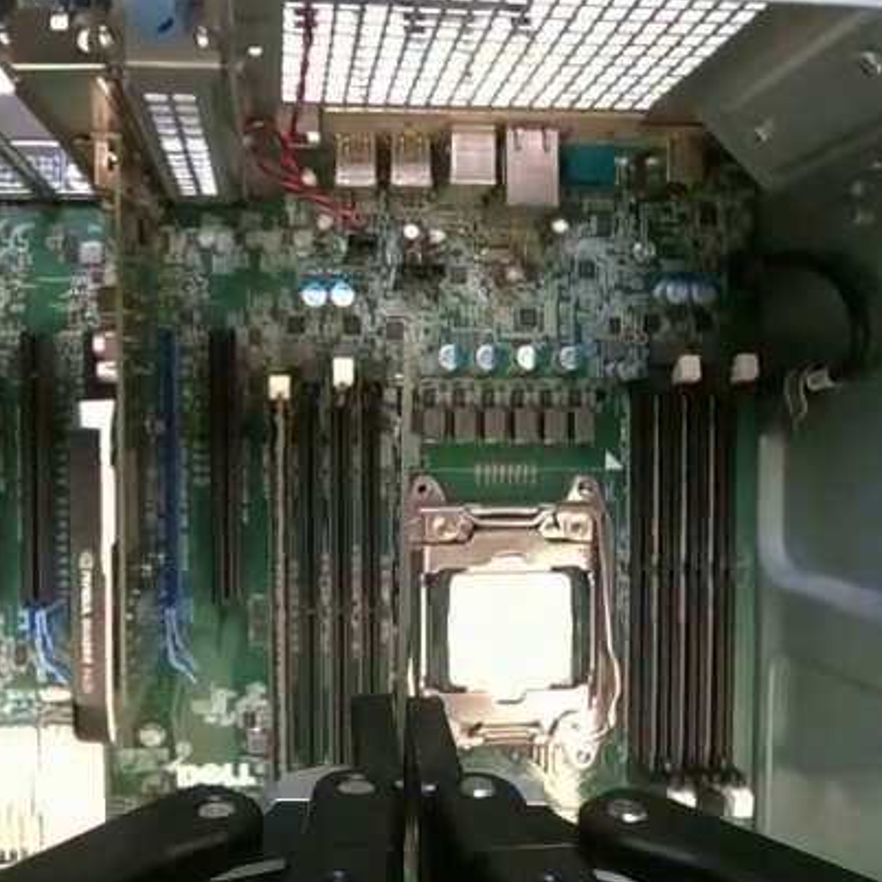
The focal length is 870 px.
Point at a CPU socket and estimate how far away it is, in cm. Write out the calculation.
Position in the image: (516, 654)
Edges: (417, 627), (611, 616)
Apparent size = sqrt((611 - 417)**2 + (627 - 616)**2) = 194 px
Actual size ~ 6.8 cm
Depth = focal length * actual size / apparent size = 870 * 6.8 / 194 = 30.5 cm
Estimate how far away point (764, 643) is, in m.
0.30
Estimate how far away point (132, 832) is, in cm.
9.4
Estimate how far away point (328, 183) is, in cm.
28.7
